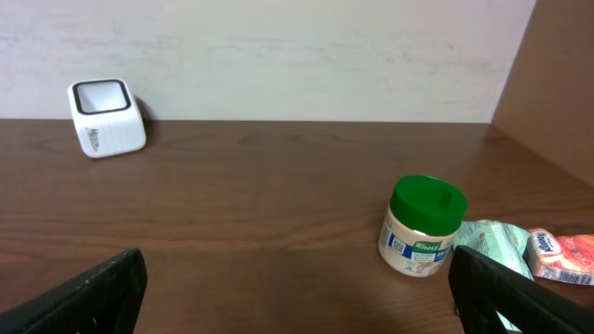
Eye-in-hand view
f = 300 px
What depth does the camera see the jar at pixel <428, 205> at (centimetres)? Format: JSON
=> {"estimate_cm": 26.2}
How far left/right must the TCP travel to sit in line with the orange packet at pixel <561, 254> (centimetres)? Format: JSON Use signs: + is left.
=> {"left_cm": -26.4}
Robot, how far forward along the gripper's pointing direction is the orange packet at pixel <561, 254> from your fingertips (centimetres)? Format: JSON
=> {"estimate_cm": 16.2}
How far does the arm still need to advance before the fingertips are even with the pale green packet at pixel <497, 239> (centimetres)? Format: JSON
=> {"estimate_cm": 17.0}
